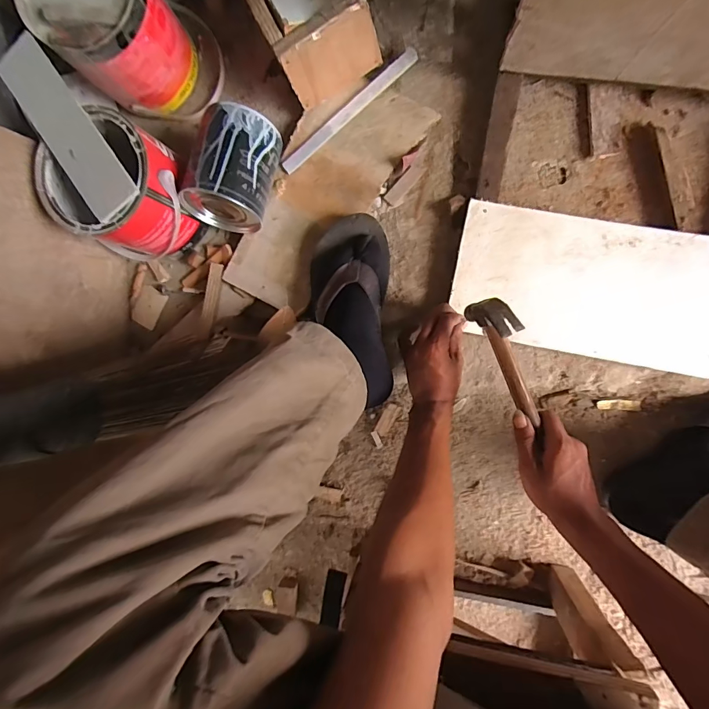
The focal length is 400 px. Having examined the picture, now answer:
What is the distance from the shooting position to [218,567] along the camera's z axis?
253 mm

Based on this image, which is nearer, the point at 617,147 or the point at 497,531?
the point at 617,147

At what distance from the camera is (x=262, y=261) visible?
0.592 metres

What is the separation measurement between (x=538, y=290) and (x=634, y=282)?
11.9cm

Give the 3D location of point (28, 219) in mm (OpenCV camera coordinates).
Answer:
(-413, -171, 510)

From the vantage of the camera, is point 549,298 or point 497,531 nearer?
point 549,298

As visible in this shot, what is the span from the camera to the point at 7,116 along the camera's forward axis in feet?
1.922

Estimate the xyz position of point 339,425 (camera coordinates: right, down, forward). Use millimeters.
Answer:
(-15, 71, 402)

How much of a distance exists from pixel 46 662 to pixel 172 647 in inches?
1.90

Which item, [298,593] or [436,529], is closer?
[436,529]

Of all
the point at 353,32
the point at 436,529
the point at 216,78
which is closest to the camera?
the point at 436,529

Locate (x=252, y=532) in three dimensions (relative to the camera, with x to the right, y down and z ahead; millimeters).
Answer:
(-65, 113, 255)

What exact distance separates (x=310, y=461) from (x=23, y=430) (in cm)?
24.3

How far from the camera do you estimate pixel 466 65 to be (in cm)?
55.7

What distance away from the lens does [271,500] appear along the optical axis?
29.3 centimetres

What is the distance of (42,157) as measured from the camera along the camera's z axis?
19.70 inches

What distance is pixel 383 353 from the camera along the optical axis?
0.529 meters

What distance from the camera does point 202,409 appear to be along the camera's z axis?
0.298 meters

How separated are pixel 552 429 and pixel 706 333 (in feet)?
0.852

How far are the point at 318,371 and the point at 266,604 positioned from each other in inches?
19.82

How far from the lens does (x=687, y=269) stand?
0.506 metres

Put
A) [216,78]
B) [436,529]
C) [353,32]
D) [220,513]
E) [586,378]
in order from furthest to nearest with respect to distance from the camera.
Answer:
1. [216,78]
2. [586,378]
3. [353,32]
4. [436,529]
5. [220,513]

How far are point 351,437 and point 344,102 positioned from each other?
503 millimetres
